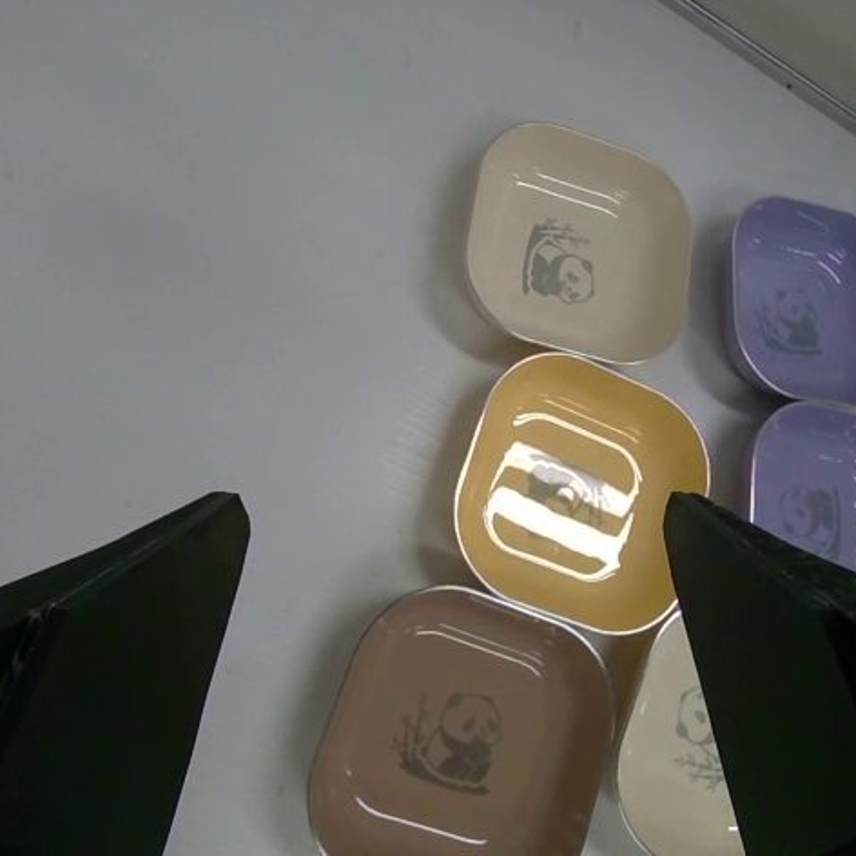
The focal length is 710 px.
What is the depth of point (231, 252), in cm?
39.0
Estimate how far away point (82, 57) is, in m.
0.389
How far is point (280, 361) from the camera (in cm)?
38.7
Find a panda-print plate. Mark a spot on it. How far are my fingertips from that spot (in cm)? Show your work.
Where the fingertips would meet: pixel (452, 508), depth ~ 14.9 cm
Panda-print plate: pixel (468, 737), depth ~ 37.5 cm
Forward = object depth - fingertip depth = 37.5 - 14.9 = 22.6 cm
Right of the fingertips ~ 0.0 cm
Down from the fingertips ~ 14.6 cm
Straight-line distance = sqrt(forward**2 + right**2 + down**2) = sqrt(22.6**2 + 0.0**2 + 14.6**2) = 26.9 cm
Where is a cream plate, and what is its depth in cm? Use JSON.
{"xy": [670, 775], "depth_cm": 40.5}
